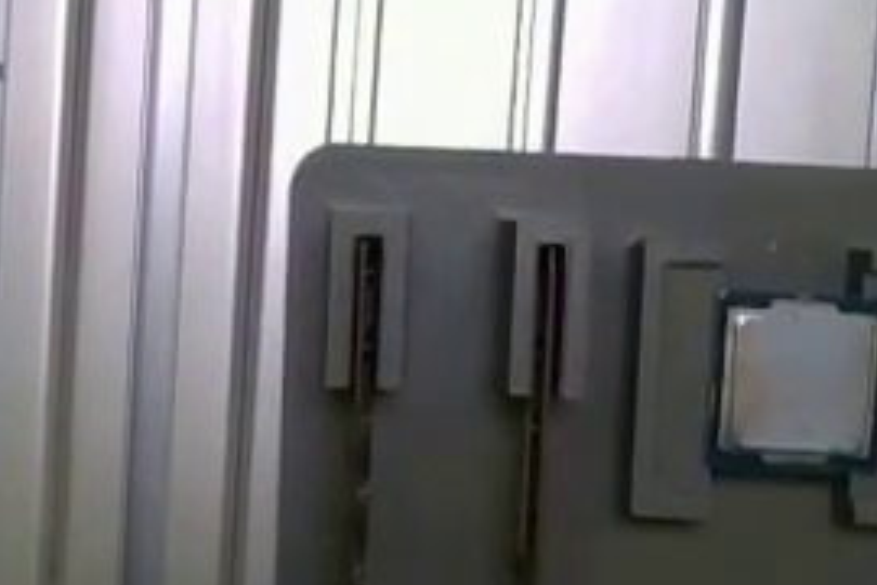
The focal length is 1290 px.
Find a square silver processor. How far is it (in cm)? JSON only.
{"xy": [797, 355], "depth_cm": 26.1}
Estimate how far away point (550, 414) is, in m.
0.272
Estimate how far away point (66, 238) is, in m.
0.274
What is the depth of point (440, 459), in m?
0.273
